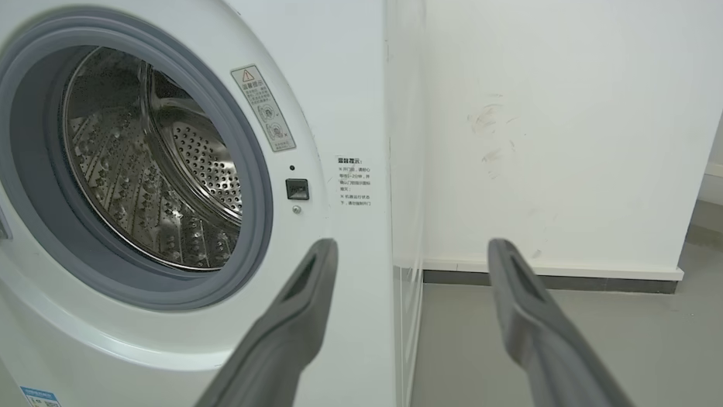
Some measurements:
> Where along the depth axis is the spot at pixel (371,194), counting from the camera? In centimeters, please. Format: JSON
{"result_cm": 37.0}
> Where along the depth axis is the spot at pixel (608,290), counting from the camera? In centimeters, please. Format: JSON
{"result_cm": 98.6}
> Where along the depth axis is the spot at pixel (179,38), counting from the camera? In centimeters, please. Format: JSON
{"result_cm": 37.8}
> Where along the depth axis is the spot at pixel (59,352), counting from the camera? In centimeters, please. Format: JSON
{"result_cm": 56.5}
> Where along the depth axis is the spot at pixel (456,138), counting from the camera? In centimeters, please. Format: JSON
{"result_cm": 94.9}
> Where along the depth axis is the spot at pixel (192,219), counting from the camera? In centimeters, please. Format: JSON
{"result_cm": 87.0}
